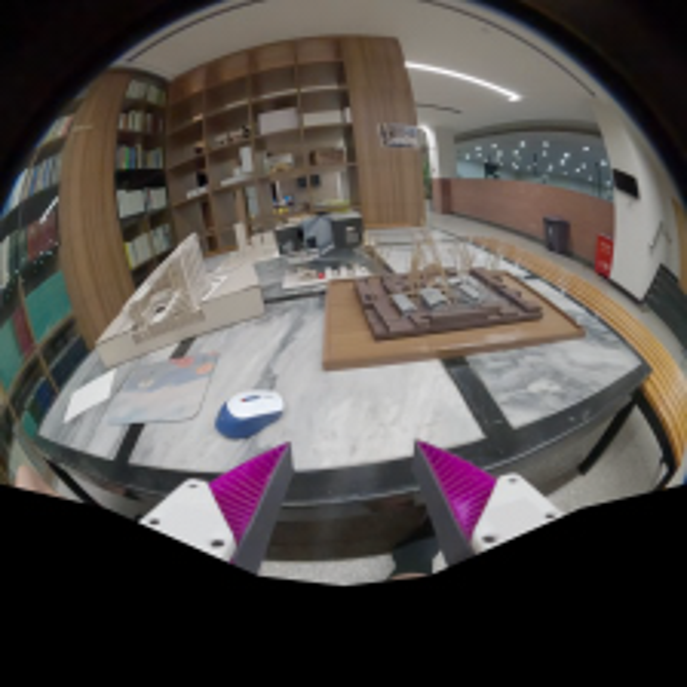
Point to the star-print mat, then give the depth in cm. This photo doesn't show any star-print mat.
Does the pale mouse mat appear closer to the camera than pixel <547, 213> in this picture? yes
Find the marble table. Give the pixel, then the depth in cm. <522, 384>, 36.7 centimeters
